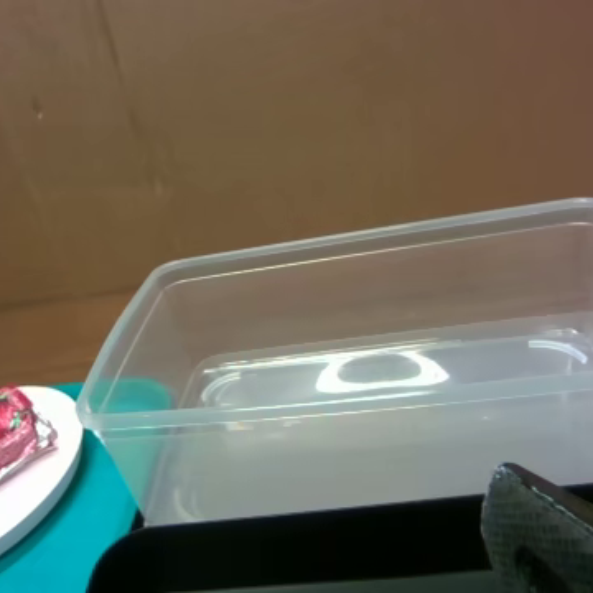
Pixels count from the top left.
Prompt: With the camera turning rightward, would whatever is at the centre of the current view leave the shot later or earlier than the plate at column 23, row 496?
(A) earlier
(B) later
Response: (B) later

Prompt: If this photo were placed immediately to the right of another photo, would the plate at column 23, row 496 be closer to the join than to this photo's outer edge?
(A) yes
(B) no
Response: (A) yes

Prompt: For the part of the teal tray at column 50, row 562 to be kept by the crop, which half of the frame should be trimmed off, left or right?
(A) right
(B) left
Response: (A) right

